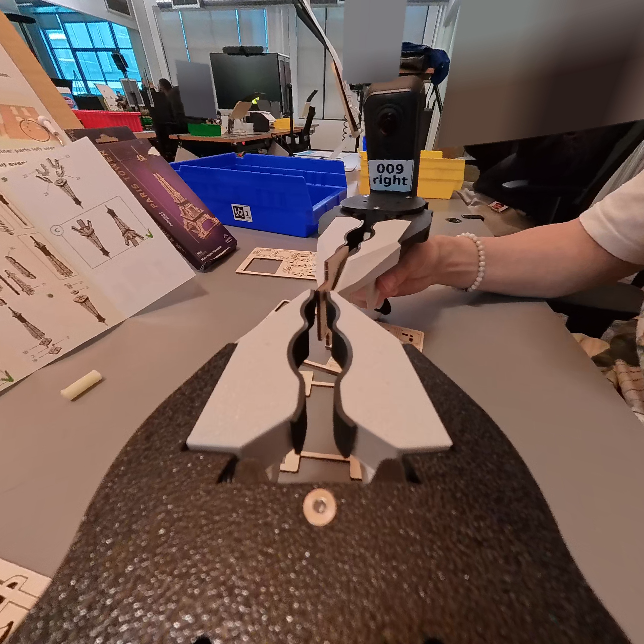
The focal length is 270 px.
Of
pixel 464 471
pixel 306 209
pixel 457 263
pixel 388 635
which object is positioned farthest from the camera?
pixel 306 209

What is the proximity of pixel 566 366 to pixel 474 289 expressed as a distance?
0.120 metres

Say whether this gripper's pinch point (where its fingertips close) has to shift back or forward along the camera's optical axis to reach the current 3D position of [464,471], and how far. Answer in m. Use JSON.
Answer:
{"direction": "back", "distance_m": 0.093}

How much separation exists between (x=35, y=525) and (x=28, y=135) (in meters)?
0.370

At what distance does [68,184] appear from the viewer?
10.59 inches

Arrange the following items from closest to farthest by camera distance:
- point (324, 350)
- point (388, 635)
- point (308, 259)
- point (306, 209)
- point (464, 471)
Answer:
point (388, 635) → point (464, 471) → point (324, 350) → point (308, 259) → point (306, 209)

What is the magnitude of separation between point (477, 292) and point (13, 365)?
0.487 metres

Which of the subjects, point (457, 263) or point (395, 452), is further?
point (457, 263)

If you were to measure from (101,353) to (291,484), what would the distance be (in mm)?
284

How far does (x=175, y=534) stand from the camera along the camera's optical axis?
0.046 metres

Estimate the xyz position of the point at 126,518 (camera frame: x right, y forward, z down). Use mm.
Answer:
(-38, 52, 38)

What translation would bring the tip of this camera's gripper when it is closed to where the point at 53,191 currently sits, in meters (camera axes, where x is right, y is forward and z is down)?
(-0.263, 0.112, -0.114)

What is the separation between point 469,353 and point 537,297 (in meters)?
0.168

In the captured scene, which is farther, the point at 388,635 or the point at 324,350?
the point at 324,350

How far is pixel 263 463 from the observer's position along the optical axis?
0.068 m

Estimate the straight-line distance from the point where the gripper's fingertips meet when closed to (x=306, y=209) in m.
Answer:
0.355

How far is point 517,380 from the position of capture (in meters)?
0.241

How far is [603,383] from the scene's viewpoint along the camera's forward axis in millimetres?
240

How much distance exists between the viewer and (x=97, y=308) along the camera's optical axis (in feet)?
0.904

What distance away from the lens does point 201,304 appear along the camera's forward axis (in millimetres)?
324

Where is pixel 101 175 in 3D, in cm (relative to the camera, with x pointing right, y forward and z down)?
(-22.7, 27.8, -15.1)

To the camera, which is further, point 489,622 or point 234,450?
point 234,450

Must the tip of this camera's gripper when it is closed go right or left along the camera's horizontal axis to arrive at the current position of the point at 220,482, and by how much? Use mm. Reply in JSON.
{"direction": "left", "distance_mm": 22}

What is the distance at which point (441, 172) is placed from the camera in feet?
2.445

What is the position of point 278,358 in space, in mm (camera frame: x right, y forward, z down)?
(-15, 90, 12)

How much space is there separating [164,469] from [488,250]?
1.168 feet

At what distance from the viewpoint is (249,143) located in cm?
339.3
